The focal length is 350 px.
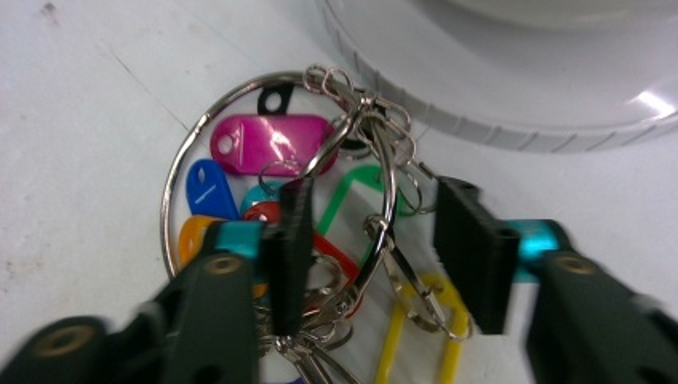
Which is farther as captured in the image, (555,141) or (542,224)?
(555,141)

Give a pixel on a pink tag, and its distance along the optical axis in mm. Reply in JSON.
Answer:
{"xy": [264, 144], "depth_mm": 120}

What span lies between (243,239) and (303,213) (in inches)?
0.57

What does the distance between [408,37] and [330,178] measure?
5.2cm

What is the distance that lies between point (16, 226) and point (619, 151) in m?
0.221

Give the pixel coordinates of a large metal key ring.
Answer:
(167, 210)

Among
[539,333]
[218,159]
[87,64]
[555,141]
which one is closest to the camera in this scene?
[539,333]

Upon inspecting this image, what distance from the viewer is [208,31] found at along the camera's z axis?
0.139 metres

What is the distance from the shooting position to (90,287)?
5.09 inches

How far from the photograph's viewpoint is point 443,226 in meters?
0.087

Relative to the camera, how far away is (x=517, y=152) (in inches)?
4.40

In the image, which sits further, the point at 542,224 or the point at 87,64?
the point at 87,64

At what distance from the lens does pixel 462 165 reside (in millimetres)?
114

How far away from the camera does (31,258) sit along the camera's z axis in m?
0.136

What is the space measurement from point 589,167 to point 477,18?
58mm

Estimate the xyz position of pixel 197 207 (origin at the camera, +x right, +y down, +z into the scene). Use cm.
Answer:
(-4.9, 0.5, 12.1)

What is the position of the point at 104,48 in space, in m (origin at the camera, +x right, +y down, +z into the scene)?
(-0.100, -0.061, 0.147)

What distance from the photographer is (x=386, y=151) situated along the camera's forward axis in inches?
3.95

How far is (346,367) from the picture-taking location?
4.30 inches
